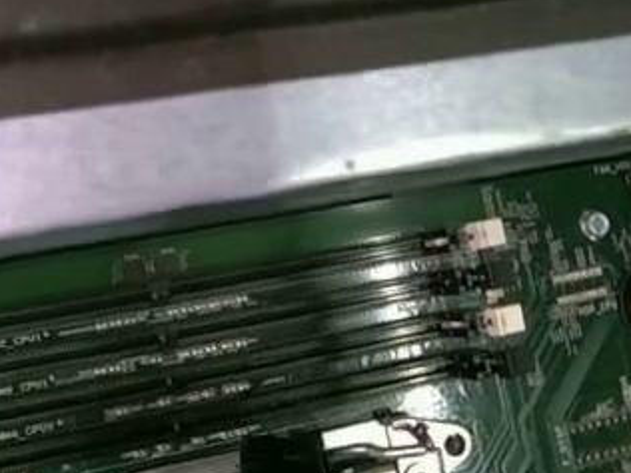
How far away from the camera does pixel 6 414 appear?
17.9cm

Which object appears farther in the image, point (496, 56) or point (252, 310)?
point (252, 310)

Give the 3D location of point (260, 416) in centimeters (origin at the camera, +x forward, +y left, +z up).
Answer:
(19.3, 1.3, -4.2)

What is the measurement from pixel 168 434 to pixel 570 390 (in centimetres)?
10.4

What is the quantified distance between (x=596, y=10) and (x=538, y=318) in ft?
0.565

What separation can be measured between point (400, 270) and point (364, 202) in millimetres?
19

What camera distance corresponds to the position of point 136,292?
189 mm

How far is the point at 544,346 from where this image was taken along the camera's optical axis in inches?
8.52

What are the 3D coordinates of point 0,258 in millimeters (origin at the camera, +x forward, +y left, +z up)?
(182, 74, -5)

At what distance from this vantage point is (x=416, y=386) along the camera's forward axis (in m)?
0.205

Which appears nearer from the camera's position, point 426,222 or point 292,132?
point 292,132

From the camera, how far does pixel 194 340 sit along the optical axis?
7.52 inches

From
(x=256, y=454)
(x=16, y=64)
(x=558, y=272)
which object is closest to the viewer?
(x=16, y=64)

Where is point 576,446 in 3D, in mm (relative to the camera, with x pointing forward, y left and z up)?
(216, -66, -53)

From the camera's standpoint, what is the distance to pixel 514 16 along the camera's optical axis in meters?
0.051

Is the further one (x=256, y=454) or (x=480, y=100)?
(x=256, y=454)

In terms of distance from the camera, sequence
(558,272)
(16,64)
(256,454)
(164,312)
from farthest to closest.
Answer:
(558,272), (164,312), (256,454), (16,64)

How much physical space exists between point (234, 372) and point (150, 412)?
0.071 feet

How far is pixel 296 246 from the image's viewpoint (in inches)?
7.87

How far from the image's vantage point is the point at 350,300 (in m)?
0.201

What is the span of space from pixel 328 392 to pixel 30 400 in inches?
2.78

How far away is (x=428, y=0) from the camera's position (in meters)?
0.049
